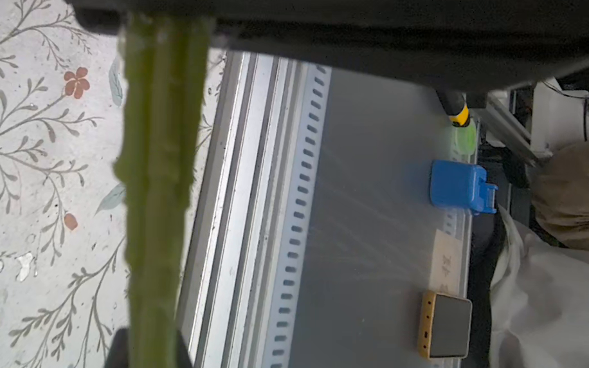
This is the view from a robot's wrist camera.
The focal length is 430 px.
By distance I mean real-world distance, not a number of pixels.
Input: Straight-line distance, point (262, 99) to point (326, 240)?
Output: 16 cm
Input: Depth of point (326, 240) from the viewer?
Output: 46 cm
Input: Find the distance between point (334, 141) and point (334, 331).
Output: 18 cm
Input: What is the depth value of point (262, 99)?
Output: 36 cm
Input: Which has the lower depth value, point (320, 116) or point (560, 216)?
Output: Point (320, 116)
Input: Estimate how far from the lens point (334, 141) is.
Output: 46 cm
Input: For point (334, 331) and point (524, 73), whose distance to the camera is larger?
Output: Point (334, 331)
